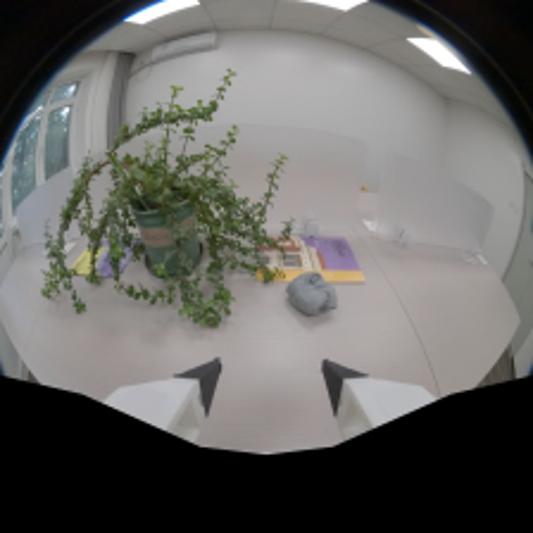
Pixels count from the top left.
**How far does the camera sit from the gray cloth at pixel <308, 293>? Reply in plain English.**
The camera is separated from the gray cloth at pixel <308, 293> by 364 millimetres.

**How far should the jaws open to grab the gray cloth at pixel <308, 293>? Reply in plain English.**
The span of the gray cloth at pixel <308, 293> from edge to edge is 85 millimetres.

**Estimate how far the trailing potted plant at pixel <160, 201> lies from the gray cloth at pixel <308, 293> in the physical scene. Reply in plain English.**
The estimated distance from the trailing potted plant at pixel <160, 201> to the gray cloth at pixel <308, 293> is 300 millimetres.

